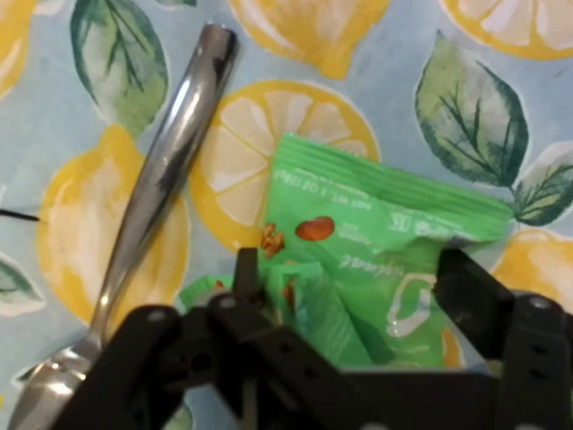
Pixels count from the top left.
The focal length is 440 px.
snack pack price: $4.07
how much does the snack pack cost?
$4.07
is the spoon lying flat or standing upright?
the spoon is lying flat on the lemon-print surface.
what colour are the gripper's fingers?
black
Depth reading at the spot at [364, 203], in inches?
6.3 in
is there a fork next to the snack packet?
no, there's no fork there, just a spoon.
Please tell me the depth of the cloth at [382, 101] as seen from the camera. In inches, please.
6.7 in
